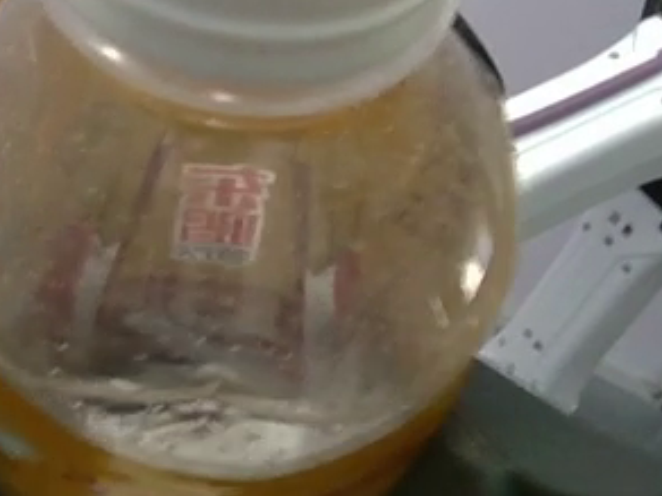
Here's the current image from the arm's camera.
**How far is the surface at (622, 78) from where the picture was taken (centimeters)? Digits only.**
41.4

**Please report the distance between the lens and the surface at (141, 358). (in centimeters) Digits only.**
7.2

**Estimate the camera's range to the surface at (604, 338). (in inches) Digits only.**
22.7

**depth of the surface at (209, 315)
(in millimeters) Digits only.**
70

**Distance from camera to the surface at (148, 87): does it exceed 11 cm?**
no

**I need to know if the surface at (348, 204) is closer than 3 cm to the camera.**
no

